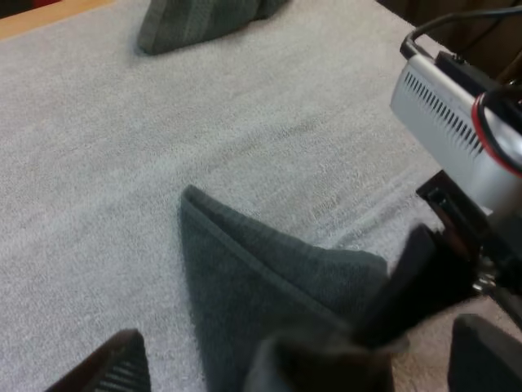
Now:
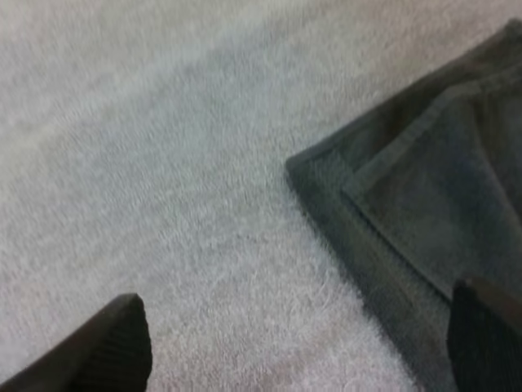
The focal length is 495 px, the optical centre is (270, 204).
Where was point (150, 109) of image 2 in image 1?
[77, 238]
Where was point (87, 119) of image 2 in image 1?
[24, 249]
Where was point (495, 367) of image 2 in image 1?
on the gripper
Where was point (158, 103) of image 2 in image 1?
[84, 233]
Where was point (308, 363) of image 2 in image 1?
out of view
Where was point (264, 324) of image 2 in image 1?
out of view
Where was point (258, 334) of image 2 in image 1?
out of view
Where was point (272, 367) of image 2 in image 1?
out of view
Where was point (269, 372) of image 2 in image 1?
out of view
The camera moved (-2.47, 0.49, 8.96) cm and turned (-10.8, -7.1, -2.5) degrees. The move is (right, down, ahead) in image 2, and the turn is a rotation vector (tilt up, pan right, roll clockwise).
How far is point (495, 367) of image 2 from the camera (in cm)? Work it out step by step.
Match in image 1: it moves with the camera, so can't triangulate
Estimated depth ≈ 8.2 cm
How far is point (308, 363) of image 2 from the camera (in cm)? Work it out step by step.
Match in image 1: out of view, so can't triangulate
Estimated depth ≈ 27.1 cm
